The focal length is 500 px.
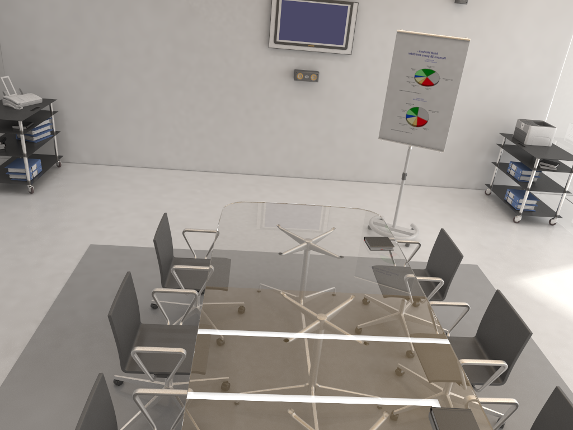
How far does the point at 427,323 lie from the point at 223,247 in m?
1.43

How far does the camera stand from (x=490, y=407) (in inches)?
129

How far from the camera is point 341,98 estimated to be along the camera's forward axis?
6.32 meters

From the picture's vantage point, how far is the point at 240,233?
11.9 ft

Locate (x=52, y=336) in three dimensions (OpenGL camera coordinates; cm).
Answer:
(-166, -86, -352)

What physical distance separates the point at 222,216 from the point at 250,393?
1.82 metres

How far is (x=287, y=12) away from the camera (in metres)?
5.80

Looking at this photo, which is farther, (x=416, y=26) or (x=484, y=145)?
(x=484, y=145)

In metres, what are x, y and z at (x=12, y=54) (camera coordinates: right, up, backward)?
(-3.26, 1.91, -5.91)

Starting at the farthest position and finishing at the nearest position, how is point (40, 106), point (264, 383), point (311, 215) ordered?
point (40, 106) → point (311, 215) → point (264, 383)

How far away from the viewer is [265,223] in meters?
3.81

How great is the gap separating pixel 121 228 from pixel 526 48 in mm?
5269

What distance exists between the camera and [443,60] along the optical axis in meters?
4.57

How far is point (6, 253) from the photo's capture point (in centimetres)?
444

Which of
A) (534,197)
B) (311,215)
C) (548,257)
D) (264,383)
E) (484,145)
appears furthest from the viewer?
(484,145)

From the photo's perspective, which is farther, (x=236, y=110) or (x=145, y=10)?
(x=236, y=110)

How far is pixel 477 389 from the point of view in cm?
284

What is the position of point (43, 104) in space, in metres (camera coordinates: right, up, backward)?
(-2.83, 1.28, -5.77)

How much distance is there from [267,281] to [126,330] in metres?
0.87

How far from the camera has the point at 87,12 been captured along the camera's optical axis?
18.9 ft

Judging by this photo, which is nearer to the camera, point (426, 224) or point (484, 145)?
point (426, 224)

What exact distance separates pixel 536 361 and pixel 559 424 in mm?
1571

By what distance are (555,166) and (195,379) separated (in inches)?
199
